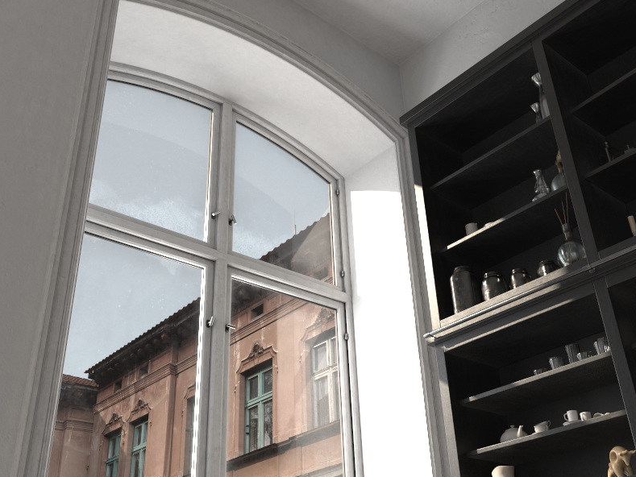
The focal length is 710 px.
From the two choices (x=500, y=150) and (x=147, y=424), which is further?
(x=500, y=150)

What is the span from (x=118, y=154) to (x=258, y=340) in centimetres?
116

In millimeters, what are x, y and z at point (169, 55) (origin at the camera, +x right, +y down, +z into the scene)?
(-784, -966, 3782)

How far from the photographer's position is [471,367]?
10.6 feet

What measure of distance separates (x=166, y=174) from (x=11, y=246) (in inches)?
52.0

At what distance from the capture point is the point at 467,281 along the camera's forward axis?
321cm

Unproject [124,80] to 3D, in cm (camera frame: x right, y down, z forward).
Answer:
(-102, -83, 376)

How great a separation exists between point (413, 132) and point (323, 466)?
1.77 m

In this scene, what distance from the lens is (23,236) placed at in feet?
8.21

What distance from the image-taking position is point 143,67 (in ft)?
12.6

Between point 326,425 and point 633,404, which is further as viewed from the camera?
point 326,425

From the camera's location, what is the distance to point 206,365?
3370 millimetres

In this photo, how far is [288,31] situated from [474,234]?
5.41 ft

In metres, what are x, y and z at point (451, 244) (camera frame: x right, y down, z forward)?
(0.63, 0.03, 3.37)

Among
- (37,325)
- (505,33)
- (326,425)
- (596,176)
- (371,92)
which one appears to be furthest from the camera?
(371,92)

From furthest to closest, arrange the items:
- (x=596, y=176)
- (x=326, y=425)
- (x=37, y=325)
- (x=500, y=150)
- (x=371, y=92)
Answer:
(x=371, y=92), (x=326, y=425), (x=500, y=150), (x=596, y=176), (x=37, y=325)

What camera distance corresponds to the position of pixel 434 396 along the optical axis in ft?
11.7

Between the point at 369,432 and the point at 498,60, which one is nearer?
the point at 498,60

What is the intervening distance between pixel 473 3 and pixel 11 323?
3.21 metres

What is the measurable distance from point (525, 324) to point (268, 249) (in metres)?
1.57

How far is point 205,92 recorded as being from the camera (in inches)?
160

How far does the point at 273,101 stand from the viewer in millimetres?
4189

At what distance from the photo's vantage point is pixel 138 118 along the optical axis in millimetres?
3736
